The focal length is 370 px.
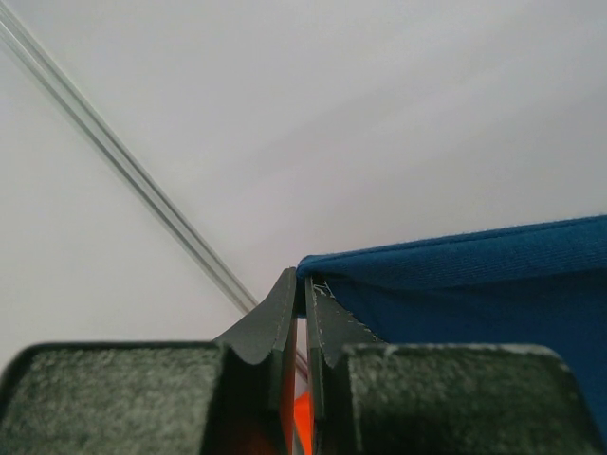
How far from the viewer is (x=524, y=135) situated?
55.6 cm

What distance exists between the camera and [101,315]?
22.93 inches

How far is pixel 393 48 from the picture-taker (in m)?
0.502

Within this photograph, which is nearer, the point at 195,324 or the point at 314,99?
the point at 314,99

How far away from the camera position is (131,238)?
623mm

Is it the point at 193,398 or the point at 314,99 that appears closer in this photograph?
the point at 193,398

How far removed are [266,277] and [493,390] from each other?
0.730m

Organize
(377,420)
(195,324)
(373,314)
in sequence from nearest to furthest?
(377,420) → (373,314) → (195,324)

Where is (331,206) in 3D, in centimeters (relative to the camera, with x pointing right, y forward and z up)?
(4.4, 64.7, 4.7)

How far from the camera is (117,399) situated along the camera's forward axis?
0.031m

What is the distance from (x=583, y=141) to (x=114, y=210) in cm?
74.4

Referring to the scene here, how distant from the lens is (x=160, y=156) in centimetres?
61.3

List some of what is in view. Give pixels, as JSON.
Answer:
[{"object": "blue cloth", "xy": [474, 284]}]

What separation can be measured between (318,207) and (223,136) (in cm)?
19.7

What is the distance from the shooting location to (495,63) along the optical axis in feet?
1.654

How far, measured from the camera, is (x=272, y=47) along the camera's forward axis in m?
0.512

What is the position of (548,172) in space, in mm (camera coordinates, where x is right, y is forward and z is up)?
(389, 590, 97)

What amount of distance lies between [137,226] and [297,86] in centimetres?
35.2
